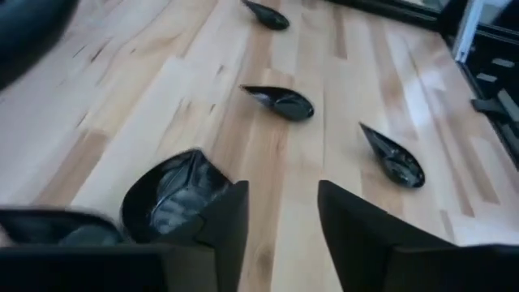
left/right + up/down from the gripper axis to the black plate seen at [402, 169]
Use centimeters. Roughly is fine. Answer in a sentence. The alignment correction needed for the black plate seen at [402, 169] in the tool frame is 15 cm to the right and 7 cm down.
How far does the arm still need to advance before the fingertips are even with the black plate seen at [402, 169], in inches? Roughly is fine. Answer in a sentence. The remaining forward travel before the fingers are even with the black plate seen at [402, 169] is 7 in.
